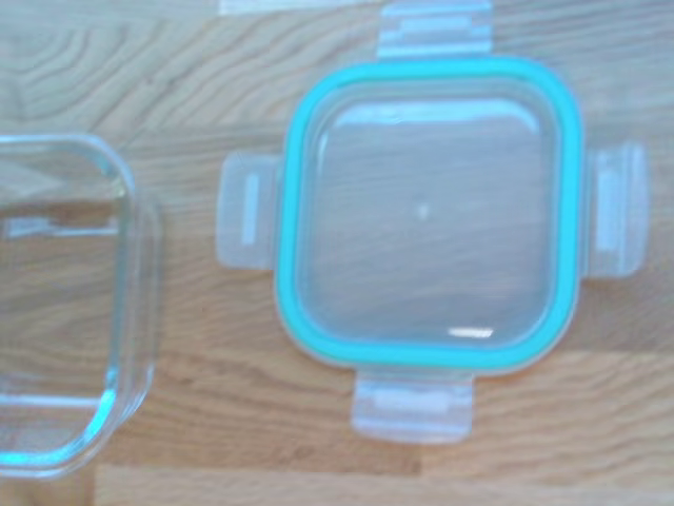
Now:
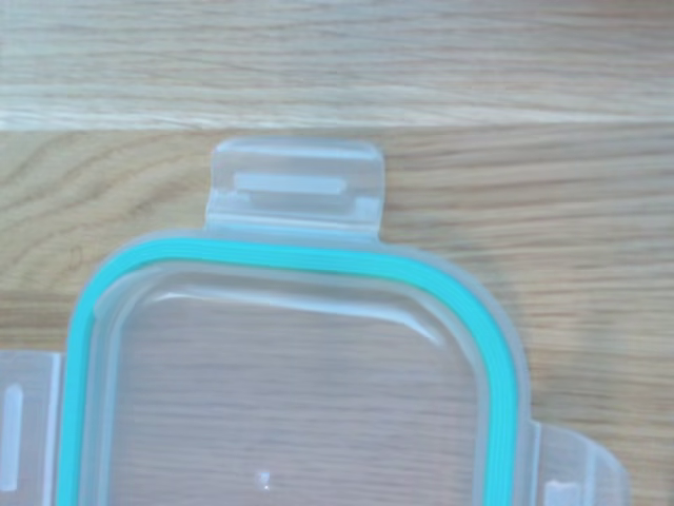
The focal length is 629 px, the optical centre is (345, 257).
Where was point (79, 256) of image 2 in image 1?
[285, 92]
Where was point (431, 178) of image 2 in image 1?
[517, 21]
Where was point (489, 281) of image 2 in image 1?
[556, 77]
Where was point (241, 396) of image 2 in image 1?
[404, 165]
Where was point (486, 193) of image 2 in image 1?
[551, 26]
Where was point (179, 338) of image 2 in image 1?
[360, 135]
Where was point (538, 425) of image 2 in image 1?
[591, 153]
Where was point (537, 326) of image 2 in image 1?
[586, 98]
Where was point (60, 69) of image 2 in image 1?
out of view
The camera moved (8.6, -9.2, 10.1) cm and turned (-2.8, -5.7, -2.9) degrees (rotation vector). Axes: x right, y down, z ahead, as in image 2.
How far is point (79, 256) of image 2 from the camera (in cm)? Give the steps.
Match in image 1: (285, 92)
Lens distortion: small
With the camera's turn undone = (285, 92) rotated by (2.8, 5.7, 2.9) degrees = (357, 58)
Parallax in x = 357 − 79 = 278 px
Pixels from centre = 357 − 345 = 12 px
Depth = (focal length × move right − pixels from centre × move ahead) / parallax = (629 × 8.6 − 12 × 10.1) / 278 = (5409.4 − 121.2) / 278 = 5288.2 / 278 = 19.0 cm
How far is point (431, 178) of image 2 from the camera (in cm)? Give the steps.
Match in image 1: (517, 21)
Lens distortion: small
With the camera's turn undone = (517, 21) rotated by (2.8, 5.7, 2.9) degrees = (604, -12)
Parallax in y = -12 − 178 = -190 px
Pixels from centre = -12 − 257 = -269 px
Depth = (focal length × move down − pixels from centre × move ahead) / parallax = (629 × (-9.2) − (-269) × 10.1) / (-190) = (-5786.8 − (-2716.9)) / (-190) = -3069.9 / (-190) = 16.2 cm
